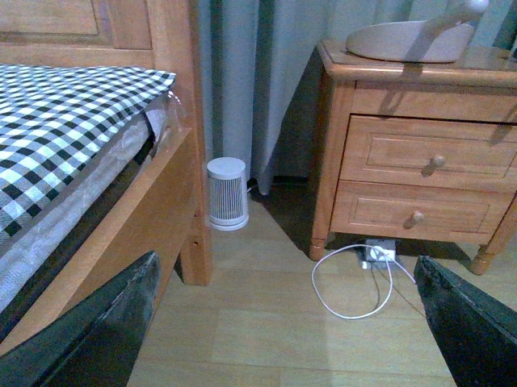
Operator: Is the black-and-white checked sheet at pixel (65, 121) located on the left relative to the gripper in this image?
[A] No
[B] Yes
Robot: B
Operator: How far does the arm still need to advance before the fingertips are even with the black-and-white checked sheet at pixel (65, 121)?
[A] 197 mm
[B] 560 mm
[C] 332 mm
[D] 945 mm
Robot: A
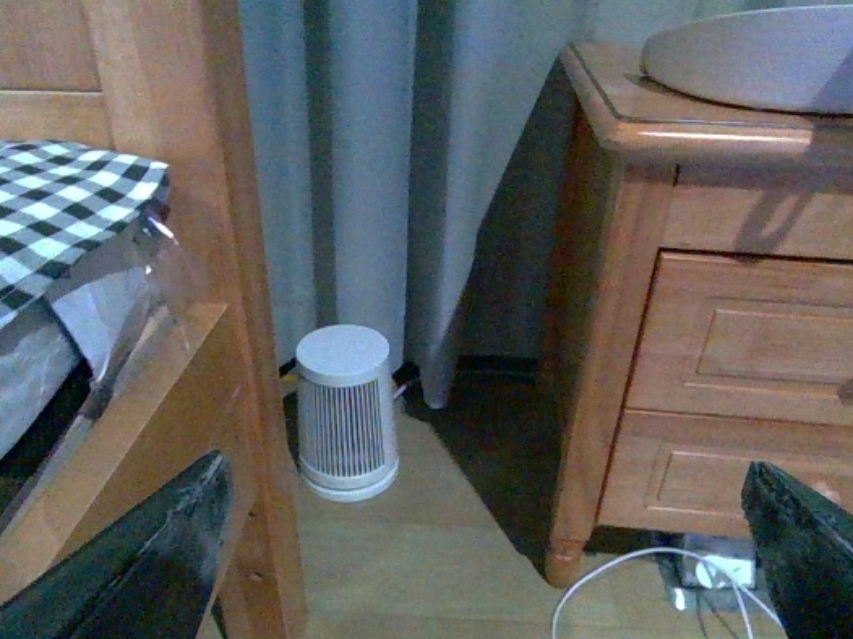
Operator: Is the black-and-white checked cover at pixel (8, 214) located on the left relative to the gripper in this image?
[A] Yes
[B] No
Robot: A
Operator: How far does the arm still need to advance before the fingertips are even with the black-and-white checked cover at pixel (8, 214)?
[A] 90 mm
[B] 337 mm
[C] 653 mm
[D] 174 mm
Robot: D
